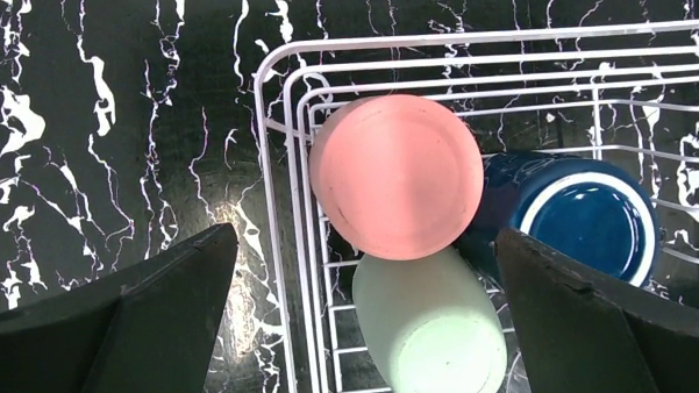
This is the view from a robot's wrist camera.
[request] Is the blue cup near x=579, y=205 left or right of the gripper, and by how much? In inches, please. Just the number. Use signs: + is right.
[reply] +4.0
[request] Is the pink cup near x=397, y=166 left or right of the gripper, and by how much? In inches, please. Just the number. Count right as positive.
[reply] +0.4
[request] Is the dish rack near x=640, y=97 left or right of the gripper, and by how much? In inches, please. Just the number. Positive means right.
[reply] +7.8
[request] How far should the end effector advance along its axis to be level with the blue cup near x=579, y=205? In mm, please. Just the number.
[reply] 50
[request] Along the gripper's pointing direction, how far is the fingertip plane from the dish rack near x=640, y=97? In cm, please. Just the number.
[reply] 18.3
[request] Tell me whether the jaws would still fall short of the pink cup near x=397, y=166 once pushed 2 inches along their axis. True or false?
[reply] False
